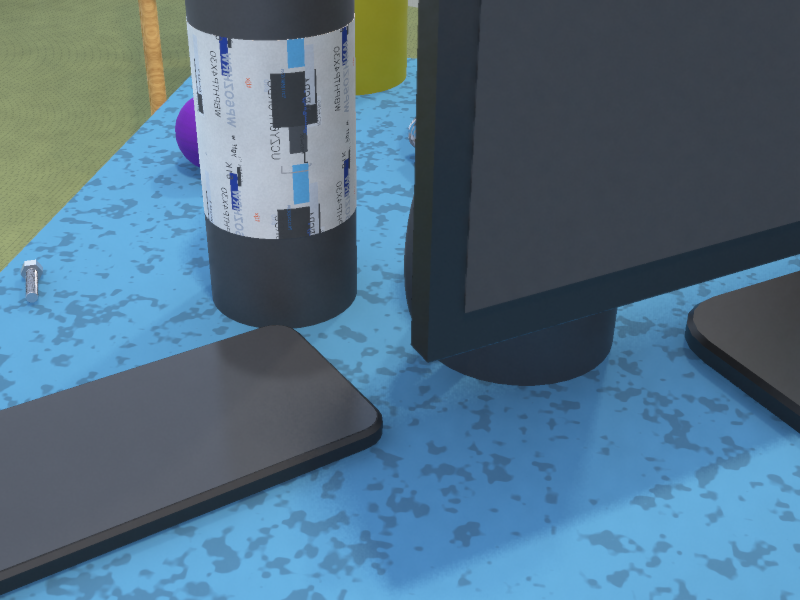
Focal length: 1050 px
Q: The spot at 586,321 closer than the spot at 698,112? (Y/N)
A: N
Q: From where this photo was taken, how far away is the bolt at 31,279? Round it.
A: 43 centimeters, roughly.
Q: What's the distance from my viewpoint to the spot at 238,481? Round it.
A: Its depth is about 32 centimeters.
